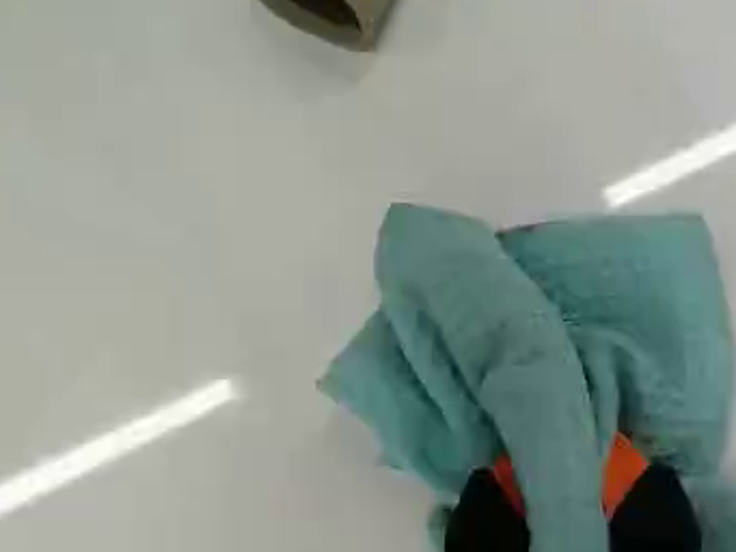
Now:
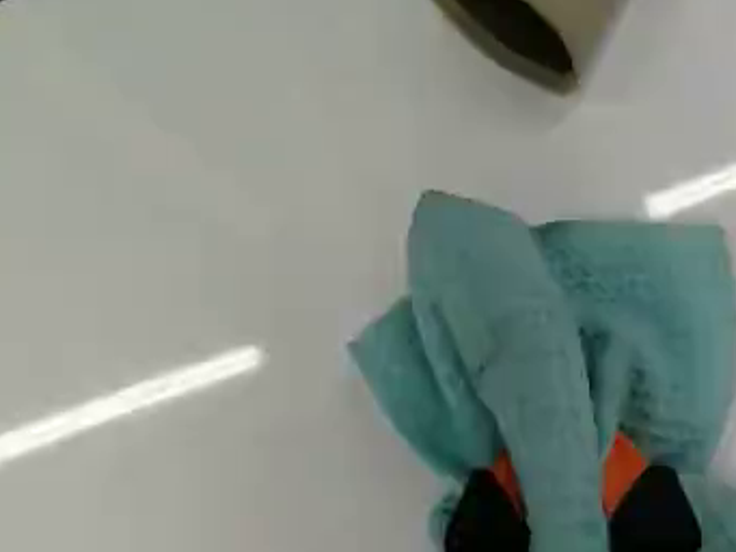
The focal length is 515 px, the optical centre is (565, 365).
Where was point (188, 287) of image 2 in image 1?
[2, 286]
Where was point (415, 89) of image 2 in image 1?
[218, 64]
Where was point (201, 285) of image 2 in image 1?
[15, 283]
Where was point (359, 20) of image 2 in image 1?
[160, 3]
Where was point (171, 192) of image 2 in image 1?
out of view
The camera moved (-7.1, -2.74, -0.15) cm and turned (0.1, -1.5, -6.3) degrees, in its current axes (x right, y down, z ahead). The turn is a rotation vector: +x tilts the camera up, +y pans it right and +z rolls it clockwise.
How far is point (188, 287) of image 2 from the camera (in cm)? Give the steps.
Match in image 1: (2, 286)
Lens distortion: too large to triangulate
Depth by eye ≈ 23.4 cm
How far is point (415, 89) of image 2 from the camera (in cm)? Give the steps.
Match in image 1: (218, 64)
Lens distortion: small
Without the rotation = (218, 64) rotated by (-0.1, 1.5, 6.3) degrees = (272, 35)
Shift in x = 272 - 415 = -143 px
Pixels from centre = 272 - 565 = -293 px
Depth = (focal length · move right - pixels from centre · move ahead) / shift = (515 · (-7.1) - (-293) · (-0.15)) / (-143) = (-3656.5 - 43.95) / (-143) = -3700.45 / (-143) = 25.9 cm
